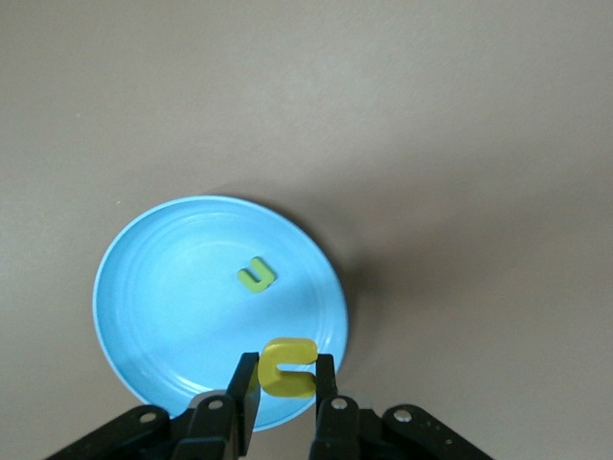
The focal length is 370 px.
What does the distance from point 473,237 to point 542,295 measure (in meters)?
0.073

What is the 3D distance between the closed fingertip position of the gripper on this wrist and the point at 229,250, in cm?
14.2

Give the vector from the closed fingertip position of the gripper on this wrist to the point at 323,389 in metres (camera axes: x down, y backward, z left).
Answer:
(-0.008, 0.035, -0.015)

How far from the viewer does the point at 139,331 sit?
303 millimetres

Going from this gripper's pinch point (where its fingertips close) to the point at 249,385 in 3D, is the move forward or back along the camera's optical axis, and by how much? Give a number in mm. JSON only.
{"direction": "back", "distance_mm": 28}

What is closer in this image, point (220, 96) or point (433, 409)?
point (220, 96)

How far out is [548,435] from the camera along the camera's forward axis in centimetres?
31.1

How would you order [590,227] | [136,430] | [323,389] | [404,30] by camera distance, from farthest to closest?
[590,227], [404,30], [323,389], [136,430]

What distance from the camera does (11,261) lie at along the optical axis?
1.014 feet

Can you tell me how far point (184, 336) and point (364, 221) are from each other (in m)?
0.175

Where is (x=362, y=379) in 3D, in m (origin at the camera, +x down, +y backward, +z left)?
(0.122, -0.311, -0.045)

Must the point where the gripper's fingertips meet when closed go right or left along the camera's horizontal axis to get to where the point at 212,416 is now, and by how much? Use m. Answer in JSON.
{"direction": "left", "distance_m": 0.019}

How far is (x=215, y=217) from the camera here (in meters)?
0.278

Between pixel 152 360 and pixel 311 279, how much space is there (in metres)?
0.152

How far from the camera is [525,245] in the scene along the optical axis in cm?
27.6

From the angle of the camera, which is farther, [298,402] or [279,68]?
[298,402]

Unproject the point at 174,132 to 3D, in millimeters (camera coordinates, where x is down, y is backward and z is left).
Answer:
(-75, -275, 100)

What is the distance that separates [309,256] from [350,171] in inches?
2.71

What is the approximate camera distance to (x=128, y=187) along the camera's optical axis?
287 mm

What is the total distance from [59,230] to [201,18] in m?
0.200

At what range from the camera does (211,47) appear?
0.851 ft

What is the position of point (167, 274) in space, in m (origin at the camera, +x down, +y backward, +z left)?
(0.032, -0.296, 0.114)

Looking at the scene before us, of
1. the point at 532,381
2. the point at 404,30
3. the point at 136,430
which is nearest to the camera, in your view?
the point at 136,430

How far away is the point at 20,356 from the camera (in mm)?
330

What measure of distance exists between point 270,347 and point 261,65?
199mm

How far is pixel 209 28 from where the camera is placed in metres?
0.257
